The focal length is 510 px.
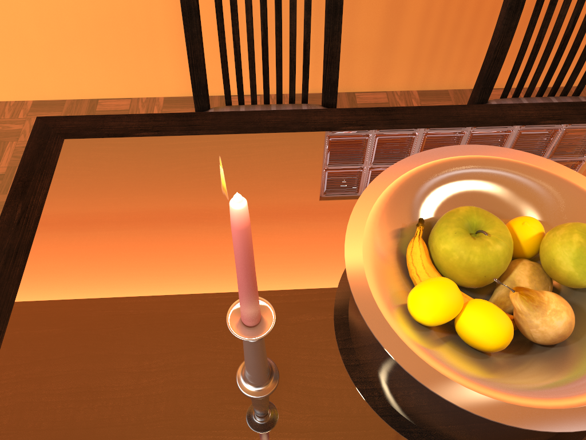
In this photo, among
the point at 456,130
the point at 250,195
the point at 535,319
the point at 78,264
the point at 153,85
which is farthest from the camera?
the point at 153,85

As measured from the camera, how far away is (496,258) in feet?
1.68

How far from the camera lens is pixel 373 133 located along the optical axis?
738 millimetres

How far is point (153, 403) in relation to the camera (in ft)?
1.64

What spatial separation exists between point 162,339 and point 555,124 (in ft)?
2.08

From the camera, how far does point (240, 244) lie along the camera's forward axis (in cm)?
32

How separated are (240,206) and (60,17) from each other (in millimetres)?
1410

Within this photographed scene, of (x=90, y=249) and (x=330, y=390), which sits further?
(x=90, y=249)

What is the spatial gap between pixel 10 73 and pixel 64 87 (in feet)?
0.51

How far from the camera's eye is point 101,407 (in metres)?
0.50

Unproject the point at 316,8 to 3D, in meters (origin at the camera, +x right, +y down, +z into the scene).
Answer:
(0.07, -0.60, 1.45)

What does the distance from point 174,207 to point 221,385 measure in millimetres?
243

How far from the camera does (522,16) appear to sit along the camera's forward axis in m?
1.51

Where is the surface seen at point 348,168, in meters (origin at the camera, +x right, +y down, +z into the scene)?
(0.08, -0.07, 0.70)

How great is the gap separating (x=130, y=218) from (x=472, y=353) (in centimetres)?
43

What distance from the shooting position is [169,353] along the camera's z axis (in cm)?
53

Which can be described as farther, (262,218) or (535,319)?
(262,218)

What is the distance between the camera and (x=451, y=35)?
5.07ft

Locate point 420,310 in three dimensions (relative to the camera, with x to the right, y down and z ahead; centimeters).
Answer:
(12, 8, 47)

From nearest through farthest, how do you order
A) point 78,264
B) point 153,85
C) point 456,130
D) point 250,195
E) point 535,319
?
point 535,319 → point 78,264 → point 250,195 → point 456,130 → point 153,85

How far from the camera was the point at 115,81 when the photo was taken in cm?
161

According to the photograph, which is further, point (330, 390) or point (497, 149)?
point (497, 149)

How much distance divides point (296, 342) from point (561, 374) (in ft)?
0.83
